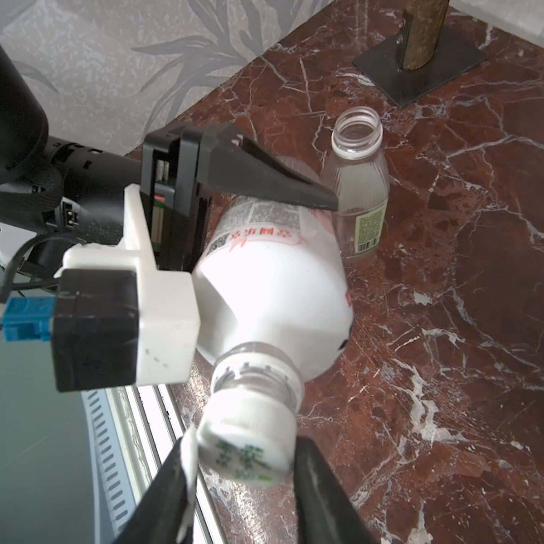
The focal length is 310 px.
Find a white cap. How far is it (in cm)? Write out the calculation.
Position in the image: (248, 429)
Edges: (200, 423), (294, 449)
Apparent size = √((294 - 200)² + (449 - 423)²) = 98 px
True size ≈ 2.7 cm
Depth = focal length · true size / apparent size = 310 · 2.7 / 98 = 8.5 cm
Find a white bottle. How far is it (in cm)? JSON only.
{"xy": [269, 280], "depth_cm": 11.5}
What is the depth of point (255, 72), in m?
0.614
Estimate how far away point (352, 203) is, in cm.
29.9
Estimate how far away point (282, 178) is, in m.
0.153
